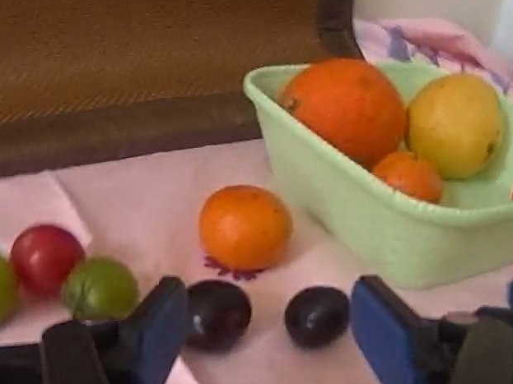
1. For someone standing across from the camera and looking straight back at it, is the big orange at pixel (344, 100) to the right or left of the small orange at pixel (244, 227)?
left
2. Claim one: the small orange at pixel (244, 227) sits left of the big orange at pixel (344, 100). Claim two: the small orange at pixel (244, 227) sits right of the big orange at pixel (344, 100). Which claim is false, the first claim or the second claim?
the second claim
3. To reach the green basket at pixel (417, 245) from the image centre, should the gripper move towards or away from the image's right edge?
towards
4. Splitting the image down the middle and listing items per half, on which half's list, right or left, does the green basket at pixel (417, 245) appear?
right
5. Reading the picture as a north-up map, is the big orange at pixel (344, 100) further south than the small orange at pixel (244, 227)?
no
